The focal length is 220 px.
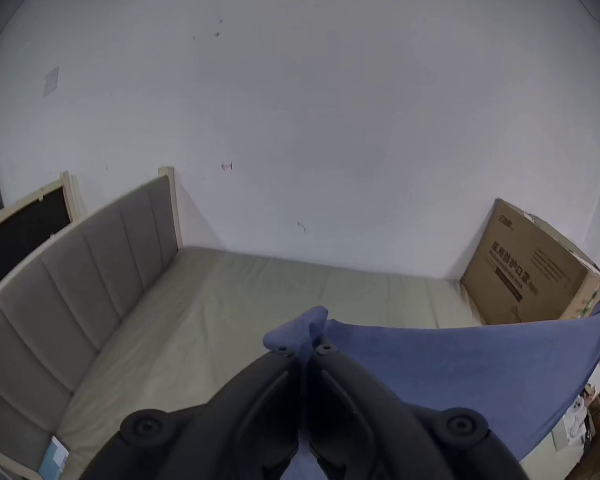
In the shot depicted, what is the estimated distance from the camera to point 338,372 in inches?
2.90

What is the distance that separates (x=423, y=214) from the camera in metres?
0.878

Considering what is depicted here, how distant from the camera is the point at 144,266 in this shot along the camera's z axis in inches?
27.82

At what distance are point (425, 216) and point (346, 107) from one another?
0.566 m

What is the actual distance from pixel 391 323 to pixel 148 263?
0.944 meters

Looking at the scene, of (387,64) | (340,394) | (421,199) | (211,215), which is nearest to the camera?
(340,394)

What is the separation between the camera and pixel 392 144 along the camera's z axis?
29.64 inches

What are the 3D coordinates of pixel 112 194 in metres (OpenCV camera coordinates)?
(-1.021, -0.253, 0.925)

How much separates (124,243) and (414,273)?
48.78 inches

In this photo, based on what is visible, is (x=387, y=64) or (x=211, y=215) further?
(x=211, y=215)

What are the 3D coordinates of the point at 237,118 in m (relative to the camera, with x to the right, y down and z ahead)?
(-0.235, -0.462, 0.749)

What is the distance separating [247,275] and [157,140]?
0.719 metres

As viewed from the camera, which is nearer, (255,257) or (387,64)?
(387,64)

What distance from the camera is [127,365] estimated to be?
1.475 ft

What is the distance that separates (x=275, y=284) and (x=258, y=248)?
0.229m

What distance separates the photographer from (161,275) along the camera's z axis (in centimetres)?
80.8

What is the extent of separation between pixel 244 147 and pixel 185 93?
350mm

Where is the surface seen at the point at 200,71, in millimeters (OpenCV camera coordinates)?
(-388, -655, 654)

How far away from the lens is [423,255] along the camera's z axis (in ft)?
3.203

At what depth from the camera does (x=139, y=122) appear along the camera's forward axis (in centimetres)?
74.8

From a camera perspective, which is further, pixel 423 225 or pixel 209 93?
pixel 423 225

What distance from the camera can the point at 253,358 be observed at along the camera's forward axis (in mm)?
567

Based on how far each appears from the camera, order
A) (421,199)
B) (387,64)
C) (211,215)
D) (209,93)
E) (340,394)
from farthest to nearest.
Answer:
(211,215) → (421,199) → (209,93) → (387,64) → (340,394)
